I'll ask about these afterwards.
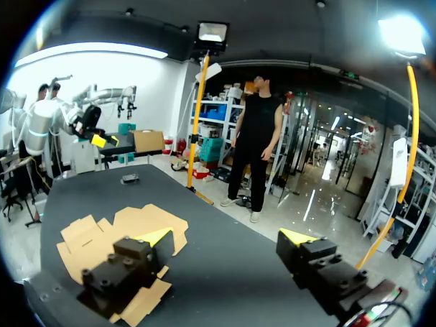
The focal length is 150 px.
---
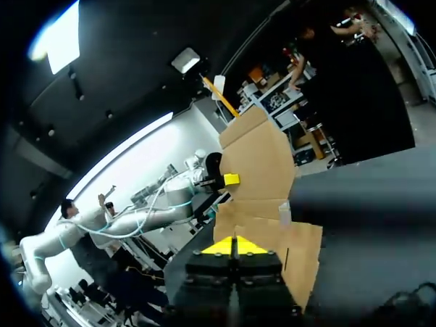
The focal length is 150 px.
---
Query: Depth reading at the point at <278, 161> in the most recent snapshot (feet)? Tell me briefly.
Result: Around 0.8 ft.
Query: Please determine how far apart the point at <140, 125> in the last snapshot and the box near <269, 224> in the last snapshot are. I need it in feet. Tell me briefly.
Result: Around 11.8 ft, point to point.
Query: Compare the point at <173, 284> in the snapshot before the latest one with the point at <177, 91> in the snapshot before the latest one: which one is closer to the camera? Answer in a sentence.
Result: The point at <173, 284> in the snapshot before the latest one is the nearer one.
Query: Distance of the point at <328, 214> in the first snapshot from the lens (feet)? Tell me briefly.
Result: Around 6.4 ft.
